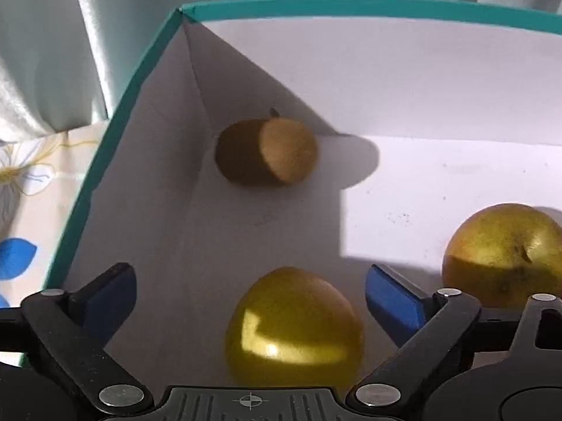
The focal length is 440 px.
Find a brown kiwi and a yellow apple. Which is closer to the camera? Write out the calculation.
Brown kiwi: pixel (255, 151), depth ≈ 25.0 cm
Yellow apple: pixel (511, 251), depth ≈ 16.7 cm
Depths: 16.7 < 25.0
Closer to the camera: yellow apple
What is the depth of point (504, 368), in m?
0.063
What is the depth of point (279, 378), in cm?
16.1
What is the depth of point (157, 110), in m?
0.222
